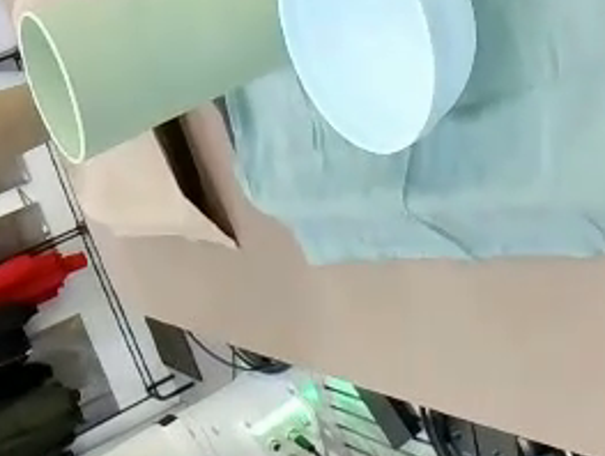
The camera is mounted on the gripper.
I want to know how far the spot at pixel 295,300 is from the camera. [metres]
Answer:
About 0.852 m.
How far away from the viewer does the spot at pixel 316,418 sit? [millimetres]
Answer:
About 1112 mm.
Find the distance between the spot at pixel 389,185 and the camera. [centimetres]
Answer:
About 53.3 cm.
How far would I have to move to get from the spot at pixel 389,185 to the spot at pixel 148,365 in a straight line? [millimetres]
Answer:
About 3839 mm.
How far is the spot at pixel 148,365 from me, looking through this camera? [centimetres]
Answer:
About 420.6 cm.
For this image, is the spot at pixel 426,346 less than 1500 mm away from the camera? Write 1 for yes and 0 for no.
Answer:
1
